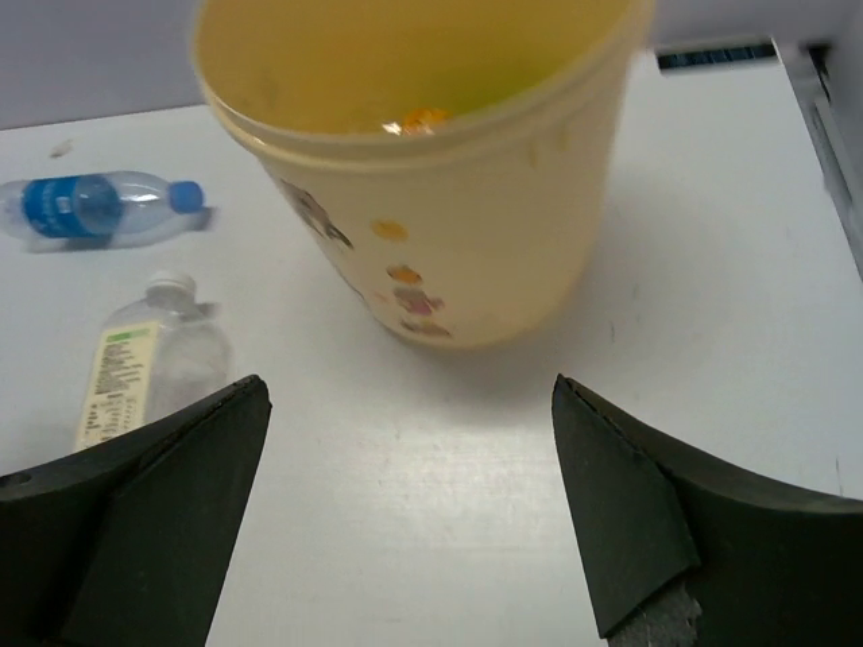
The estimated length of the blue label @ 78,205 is 0.099m.
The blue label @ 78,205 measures 0.061m across.
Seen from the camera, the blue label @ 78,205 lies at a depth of 0.527m.
